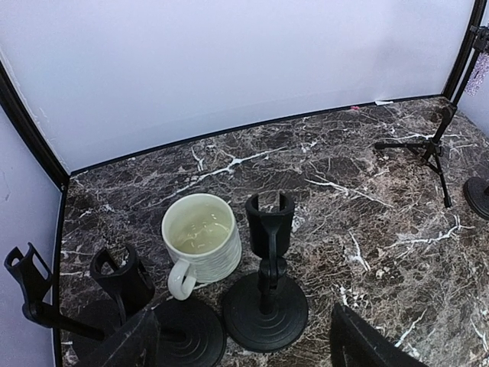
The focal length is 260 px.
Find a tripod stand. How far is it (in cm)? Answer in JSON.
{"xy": [432, 145], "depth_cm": 41.5}
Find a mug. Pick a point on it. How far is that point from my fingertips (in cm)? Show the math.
Where the fingertips would meet: pixel (244, 323), depth ≈ 9.2 cm
Mug: pixel (199, 228), depth ≈ 38.1 cm
Ahead = object depth − fingertip depth = 38.1 − 9.2 = 28.9 cm
Right of the fingertips ≈ -5.9 cm
Down from the fingertips ≈ 1.2 cm
Distance = √(ahead² + right² + down²) = √(28.9² + (-5.9)² + 1.2²) = 29.5 cm
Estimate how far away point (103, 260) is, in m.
0.187
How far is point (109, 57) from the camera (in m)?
0.382
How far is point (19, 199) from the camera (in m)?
0.354
